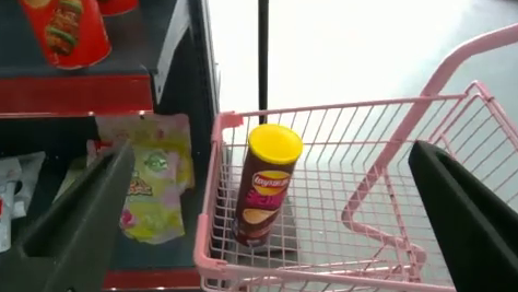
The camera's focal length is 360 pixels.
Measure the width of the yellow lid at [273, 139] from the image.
~0.068 m.

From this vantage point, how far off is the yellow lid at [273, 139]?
~0.458 m.

